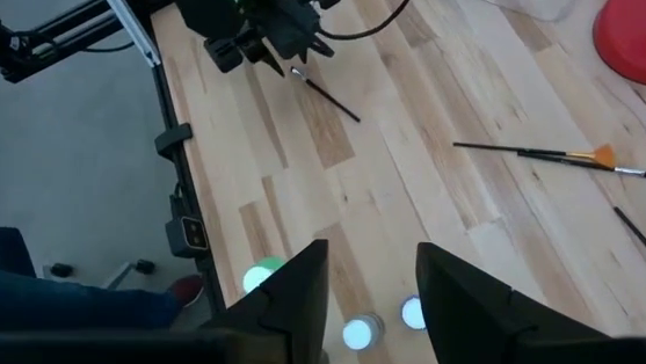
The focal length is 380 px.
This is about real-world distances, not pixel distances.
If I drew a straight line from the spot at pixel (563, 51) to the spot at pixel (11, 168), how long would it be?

Approximately 2.234 m

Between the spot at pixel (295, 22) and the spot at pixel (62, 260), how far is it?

Approximately 1.660 m

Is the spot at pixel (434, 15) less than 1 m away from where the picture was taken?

Yes

